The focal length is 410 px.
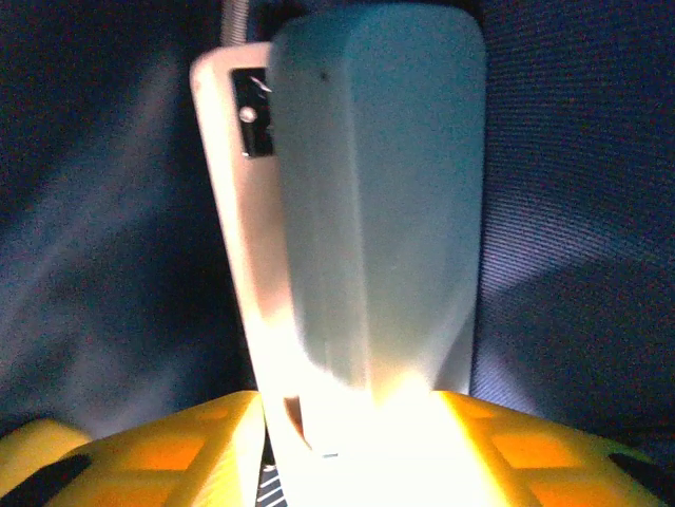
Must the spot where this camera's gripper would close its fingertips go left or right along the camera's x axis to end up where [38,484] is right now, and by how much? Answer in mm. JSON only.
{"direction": "left", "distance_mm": 43}

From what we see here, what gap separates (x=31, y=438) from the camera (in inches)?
3.32

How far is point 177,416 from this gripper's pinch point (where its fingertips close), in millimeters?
36

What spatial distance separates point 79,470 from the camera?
60mm

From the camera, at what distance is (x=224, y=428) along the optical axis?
0.07 metres

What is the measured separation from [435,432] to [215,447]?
43 mm

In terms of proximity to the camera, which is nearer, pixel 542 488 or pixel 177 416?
pixel 542 488

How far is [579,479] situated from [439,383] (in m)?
0.05

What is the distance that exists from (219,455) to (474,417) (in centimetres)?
4.5

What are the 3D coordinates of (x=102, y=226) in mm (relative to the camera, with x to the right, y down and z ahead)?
(-51, -7, 89)

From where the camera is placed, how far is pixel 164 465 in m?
0.06

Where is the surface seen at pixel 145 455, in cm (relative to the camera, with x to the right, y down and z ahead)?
(-3.1, 3.2, 6.5)

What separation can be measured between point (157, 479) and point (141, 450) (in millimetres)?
10

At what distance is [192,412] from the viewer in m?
0.08

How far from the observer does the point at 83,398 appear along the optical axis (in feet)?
0.31

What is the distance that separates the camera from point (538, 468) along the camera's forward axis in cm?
6.0

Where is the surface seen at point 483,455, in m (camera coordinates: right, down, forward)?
(0.022, 0.030, 0.063)

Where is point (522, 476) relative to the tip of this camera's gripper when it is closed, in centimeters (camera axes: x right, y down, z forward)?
(2.5, -0.4, -3.5)

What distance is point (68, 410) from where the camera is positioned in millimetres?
93

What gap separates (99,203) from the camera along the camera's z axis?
0.09m

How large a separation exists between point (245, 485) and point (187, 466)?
0.02 metres

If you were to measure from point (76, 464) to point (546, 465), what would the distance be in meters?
0.07
